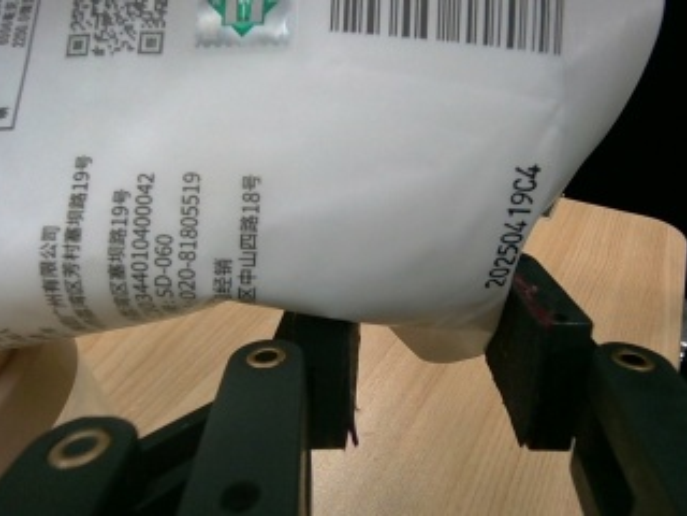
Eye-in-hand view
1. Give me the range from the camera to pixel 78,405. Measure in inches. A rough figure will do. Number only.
4
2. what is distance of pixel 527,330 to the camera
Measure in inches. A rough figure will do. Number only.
3
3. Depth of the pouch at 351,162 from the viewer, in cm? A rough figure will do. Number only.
6
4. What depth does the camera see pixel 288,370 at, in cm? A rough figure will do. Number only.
6
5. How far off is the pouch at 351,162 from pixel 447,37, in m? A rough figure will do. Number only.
0.02
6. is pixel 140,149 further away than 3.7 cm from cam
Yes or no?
yes
